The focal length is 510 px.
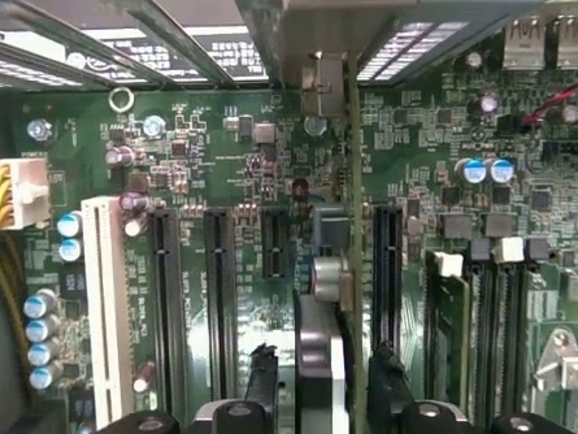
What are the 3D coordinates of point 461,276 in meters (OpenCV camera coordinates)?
(0.062, 0.021, 0.182)

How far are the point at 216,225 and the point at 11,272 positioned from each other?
0.08 m

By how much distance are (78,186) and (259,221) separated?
0.221ft

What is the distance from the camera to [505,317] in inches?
7.50

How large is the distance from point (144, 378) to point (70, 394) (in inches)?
1.20

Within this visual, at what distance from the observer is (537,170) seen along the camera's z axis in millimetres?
185

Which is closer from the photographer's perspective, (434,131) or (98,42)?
(98,42)

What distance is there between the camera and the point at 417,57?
128 mm

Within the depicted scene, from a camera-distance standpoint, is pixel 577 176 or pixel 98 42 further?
pixel 577 176

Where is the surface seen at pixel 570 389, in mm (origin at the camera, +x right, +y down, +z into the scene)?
(108, 66, 193)

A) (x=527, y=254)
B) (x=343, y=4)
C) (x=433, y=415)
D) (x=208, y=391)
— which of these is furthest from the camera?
(x=208, y=391)

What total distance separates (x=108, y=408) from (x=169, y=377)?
24 mm

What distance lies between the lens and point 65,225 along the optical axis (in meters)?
0.18

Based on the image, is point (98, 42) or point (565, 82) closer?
point (98, 42)

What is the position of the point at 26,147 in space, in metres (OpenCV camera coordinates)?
(-0.096, -0.025, 0.187)

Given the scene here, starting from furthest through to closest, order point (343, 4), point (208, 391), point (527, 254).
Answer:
point (208, 391) > point (527, 254) > point (343, 4)

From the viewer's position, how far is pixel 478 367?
0.635 ft

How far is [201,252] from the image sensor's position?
0.627ft

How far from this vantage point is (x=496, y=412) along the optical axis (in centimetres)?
19.6

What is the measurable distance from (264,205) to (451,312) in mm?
75

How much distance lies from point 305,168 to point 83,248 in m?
0.09

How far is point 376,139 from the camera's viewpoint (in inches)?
7.28

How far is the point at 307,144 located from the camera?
186mm
